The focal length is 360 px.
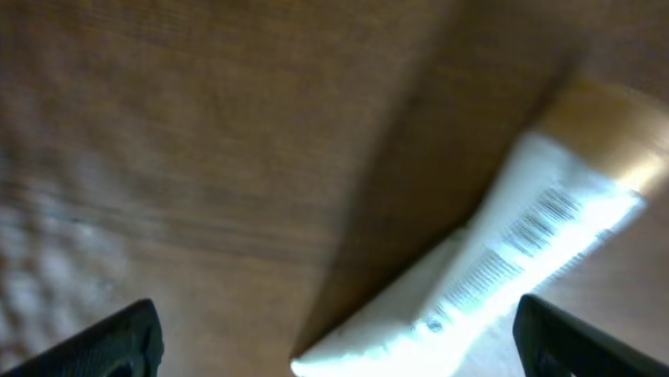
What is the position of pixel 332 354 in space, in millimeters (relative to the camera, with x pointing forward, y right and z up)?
(193, -1, -89)

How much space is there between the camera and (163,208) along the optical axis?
174 millimetres

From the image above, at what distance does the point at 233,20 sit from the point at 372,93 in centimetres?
6.5

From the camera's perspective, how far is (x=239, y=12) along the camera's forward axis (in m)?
0.14

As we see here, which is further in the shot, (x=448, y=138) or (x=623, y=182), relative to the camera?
(x=448, y=138)

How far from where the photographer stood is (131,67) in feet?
0.49

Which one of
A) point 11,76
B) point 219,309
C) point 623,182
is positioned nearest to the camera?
point 623,182

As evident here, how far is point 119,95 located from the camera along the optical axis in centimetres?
15.3

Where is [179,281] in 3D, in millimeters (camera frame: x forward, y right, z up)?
(190, -82, -49)

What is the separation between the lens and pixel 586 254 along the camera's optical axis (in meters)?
0.20

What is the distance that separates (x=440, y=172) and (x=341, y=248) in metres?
0.06

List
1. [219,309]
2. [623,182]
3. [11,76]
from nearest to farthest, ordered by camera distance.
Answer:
[623,182]
[11,76]
[219,309]

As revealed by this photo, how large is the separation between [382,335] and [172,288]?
0.11 m

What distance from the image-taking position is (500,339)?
8.81 inches

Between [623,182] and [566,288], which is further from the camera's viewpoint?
[566,288]

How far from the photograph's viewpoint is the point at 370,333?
18.1 cm

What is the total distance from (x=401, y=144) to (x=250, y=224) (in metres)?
0.08

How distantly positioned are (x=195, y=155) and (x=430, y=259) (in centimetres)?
12.6

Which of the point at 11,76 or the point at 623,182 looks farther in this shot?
the point at 11,76

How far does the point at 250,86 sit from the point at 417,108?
0.07 m

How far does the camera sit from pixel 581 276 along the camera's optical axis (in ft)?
0.69

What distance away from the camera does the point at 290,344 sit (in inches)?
8.35

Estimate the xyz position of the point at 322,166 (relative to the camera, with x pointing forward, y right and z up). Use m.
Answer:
(0.172, -0.006, 0.011)
